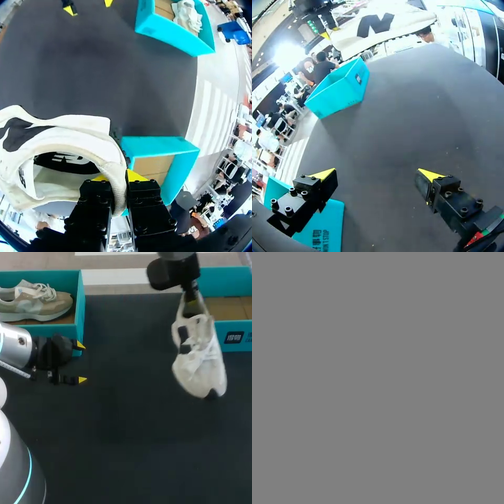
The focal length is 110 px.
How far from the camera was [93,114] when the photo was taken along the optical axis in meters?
0.361

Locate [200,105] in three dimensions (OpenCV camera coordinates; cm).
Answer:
(122.6, -33.7, 149.1)

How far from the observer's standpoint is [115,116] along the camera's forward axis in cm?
38.4

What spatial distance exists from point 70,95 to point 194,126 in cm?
183.4

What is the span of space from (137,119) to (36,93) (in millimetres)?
388

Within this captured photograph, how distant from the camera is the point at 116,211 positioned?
0.082 metres

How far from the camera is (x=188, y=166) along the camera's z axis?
0.420 meters

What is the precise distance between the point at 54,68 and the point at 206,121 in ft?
7.253

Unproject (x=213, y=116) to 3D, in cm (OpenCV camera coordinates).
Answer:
(172.3, -20.4, 167.1)

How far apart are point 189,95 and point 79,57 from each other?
0.473 m

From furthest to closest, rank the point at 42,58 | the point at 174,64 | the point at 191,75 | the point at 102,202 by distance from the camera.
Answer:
the point at 191,75
the point at 174,64
the point at 42,58
the point at 102,202

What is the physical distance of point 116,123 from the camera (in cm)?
39.2

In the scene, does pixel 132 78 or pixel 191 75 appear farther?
pixel 191 75

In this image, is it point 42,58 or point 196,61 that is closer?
point 42,58

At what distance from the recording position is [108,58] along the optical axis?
0.314 m

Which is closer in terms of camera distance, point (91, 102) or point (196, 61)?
point (91, 102)

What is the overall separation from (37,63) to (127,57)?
324 millimetres

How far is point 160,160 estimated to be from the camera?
0.505 meters

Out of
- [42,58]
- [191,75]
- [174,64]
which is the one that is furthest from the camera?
[191,75]

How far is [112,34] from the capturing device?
0.935 ft

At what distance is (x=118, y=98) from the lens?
0.367m

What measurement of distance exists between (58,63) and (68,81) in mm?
75

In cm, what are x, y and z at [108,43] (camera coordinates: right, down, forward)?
(-5.5, -28.0, 29.4)
